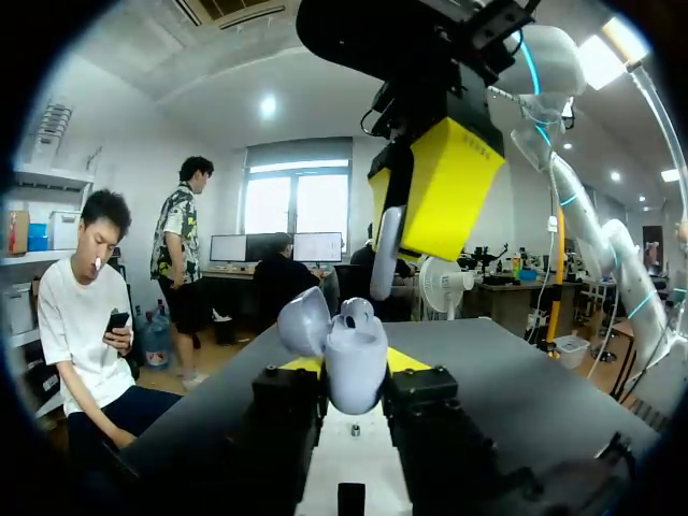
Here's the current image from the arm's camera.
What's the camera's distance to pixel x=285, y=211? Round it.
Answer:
10 ft
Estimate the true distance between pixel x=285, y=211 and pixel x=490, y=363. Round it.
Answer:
10 ft
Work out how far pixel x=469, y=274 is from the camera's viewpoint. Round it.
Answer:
3 ft
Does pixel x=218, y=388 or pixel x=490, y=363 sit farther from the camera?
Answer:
Pixel x=490, y=363
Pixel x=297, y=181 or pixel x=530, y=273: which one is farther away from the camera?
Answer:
Pixel x=297, y=181
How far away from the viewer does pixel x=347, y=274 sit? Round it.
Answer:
6 ft
